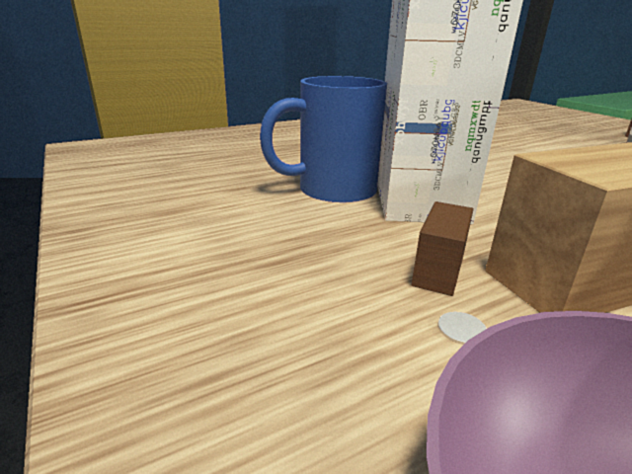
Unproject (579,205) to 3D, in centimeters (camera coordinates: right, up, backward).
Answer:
(12.0, 1.4, -18.9)

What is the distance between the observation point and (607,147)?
0.23 meters

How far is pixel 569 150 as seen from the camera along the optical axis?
22.8 cm

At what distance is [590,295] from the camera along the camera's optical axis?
8.19 inches

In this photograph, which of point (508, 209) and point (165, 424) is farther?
point (508, 209)

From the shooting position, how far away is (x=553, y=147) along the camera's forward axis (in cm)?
51.5

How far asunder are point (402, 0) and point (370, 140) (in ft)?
0.32

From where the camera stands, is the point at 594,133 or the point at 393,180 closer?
the point at 393,180

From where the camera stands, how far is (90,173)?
39.7 cm

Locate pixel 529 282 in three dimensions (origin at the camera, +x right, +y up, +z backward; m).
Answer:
(0.115, -0.025, -0.223)

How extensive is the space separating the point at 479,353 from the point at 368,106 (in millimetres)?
222

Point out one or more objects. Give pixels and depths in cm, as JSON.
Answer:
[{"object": "coin", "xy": [459, 326], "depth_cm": 20.6}]

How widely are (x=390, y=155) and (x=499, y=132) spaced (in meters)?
0.35

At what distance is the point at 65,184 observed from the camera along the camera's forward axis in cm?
37.0

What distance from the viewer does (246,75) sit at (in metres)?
2.43

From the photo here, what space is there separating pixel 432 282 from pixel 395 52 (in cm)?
17.3

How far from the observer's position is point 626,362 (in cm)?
15.4

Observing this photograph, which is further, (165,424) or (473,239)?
(473,239)
